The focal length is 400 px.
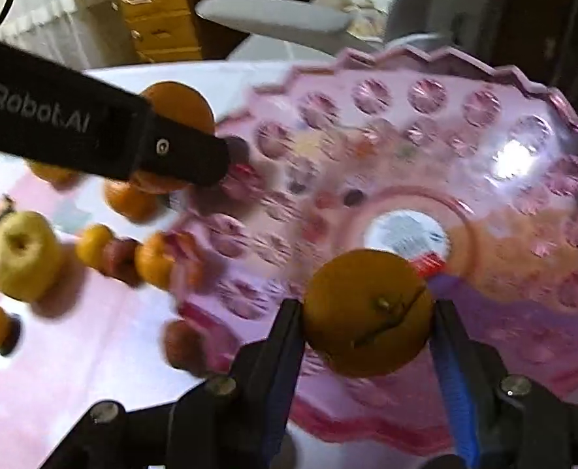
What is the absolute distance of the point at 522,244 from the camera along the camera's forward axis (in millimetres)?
226

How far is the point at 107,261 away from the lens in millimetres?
270

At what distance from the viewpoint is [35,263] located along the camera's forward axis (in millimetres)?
268

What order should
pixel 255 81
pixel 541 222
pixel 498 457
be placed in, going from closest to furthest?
pixel 498 457 < pixel 541 222 < pixel 255 81

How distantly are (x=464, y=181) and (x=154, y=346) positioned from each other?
0.811ft

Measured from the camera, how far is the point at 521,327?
0.601 feet

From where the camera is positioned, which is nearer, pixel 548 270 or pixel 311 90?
pixel 548 270

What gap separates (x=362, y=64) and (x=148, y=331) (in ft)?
0.82

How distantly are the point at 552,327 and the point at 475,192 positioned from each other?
12.4cm

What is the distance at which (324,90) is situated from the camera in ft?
0.94

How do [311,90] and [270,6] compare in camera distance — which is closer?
[311,90]

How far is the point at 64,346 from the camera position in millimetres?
264

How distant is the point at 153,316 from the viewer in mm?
265

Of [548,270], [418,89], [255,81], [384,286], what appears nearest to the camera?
[384,286]

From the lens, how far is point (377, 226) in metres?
0.27

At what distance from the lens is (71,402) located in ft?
0.78

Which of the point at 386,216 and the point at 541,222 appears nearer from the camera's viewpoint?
the point at 541,222

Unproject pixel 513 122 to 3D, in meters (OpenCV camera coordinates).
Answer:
(0.159, -0.080, 0.246)

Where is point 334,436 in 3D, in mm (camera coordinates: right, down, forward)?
(14, 77, 137)

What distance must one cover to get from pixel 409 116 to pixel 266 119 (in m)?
0.11

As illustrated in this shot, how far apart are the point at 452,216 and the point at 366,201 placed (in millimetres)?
63

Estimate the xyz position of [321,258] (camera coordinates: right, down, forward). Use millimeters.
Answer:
(21, 16, 263)
